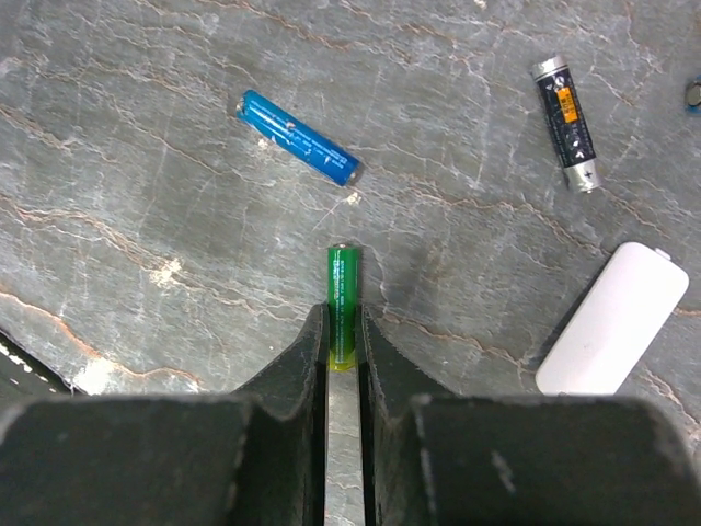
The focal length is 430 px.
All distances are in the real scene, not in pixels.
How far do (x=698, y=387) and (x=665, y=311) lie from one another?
33 mm

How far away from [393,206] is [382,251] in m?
0.016

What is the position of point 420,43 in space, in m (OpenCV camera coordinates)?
(0.023, -0.071, 0.138)

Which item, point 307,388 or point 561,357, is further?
point 561,357

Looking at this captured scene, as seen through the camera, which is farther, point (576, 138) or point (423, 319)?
point (423, 319)

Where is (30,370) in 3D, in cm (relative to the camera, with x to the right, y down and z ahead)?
(-12.3, 4.1, 16.4)

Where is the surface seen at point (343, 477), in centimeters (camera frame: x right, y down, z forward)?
(-0.2, 8.2, 16.4)

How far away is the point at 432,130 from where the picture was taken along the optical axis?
14.2 centimetres

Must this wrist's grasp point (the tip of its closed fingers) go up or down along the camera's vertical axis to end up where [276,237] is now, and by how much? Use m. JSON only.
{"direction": "up", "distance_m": 0.027}

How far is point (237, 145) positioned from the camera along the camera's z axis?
14.6cm

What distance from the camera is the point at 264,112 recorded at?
135 mm

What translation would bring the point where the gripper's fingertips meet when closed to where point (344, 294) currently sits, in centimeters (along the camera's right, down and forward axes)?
(0.1, -0.8, -0.5)

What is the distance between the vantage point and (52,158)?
151mm

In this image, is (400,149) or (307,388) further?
(400,149)

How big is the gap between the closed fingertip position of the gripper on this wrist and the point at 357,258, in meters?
0.021

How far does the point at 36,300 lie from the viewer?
160mm

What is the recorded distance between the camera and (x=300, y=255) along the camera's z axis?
15.1 cm

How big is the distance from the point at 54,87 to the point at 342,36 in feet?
0.331

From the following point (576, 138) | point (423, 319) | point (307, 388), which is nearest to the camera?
point (307, 388)

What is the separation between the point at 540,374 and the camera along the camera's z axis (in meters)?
0.146

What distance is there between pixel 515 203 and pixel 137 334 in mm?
144

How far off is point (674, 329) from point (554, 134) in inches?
3.20

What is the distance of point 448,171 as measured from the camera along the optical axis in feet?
0.472

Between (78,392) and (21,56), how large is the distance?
123 mm

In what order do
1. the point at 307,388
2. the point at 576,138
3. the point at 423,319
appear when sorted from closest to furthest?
the point at 307,388 < the point at 576,138 < the point at 423,319

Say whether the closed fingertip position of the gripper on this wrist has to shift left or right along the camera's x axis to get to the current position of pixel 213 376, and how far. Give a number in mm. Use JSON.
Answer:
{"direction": "left", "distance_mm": 49}

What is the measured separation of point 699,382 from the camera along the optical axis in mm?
151
